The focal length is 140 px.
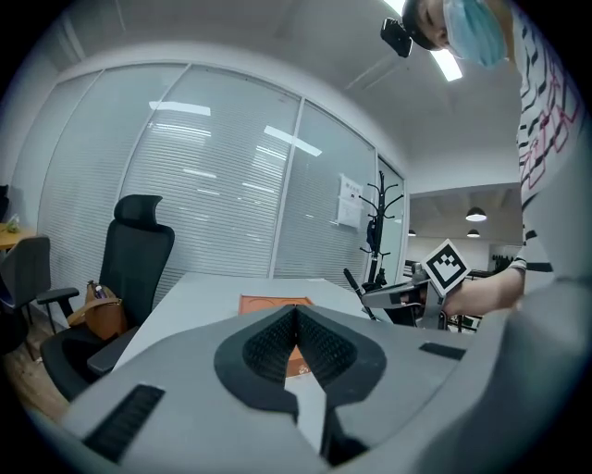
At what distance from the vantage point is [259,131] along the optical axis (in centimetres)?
88.0

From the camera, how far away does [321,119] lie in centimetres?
113.4

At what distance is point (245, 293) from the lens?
618 millimetres

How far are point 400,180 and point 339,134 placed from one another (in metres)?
1.486

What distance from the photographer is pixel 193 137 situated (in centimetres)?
68.0

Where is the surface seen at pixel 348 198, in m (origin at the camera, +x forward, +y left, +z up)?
(1.294, -0.514, 0.376)

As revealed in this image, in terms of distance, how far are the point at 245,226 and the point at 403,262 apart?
2.440m

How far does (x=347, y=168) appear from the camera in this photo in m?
1.290

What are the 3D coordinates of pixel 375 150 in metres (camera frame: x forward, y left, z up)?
(1.513, -1.036, 1.132)

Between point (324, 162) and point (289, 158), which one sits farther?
point (324, 162)

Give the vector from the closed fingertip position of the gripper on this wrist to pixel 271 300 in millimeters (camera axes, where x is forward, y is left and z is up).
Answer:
(336, 90, -162)

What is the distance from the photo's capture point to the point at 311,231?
1.119 m

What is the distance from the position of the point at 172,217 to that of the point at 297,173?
915 mm

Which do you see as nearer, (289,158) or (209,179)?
(209,179)

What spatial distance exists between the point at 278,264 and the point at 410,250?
3300 mm

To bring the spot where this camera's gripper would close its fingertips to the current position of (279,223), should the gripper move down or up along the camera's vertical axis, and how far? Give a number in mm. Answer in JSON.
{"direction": "up", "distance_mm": 148}

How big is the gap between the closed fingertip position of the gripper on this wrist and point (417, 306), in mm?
236

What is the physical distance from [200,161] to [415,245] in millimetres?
3980

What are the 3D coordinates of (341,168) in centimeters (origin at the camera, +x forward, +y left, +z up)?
(125.4, -45.2, 67.7)

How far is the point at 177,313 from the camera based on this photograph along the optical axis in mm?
329

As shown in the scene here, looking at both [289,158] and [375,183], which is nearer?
[289,158]

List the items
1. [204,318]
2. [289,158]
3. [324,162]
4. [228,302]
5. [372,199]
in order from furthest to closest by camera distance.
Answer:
[372,199] > [324,162] > [289,158] > [228,302] > [204,318]

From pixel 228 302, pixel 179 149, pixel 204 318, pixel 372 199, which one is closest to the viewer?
pixel 204 318

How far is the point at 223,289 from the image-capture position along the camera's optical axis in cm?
61.5

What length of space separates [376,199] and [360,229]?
1.571 feet

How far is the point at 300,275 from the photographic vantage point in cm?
108.7

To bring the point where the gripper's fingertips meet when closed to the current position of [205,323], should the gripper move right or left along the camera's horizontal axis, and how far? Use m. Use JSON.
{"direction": "left", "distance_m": 0.274}
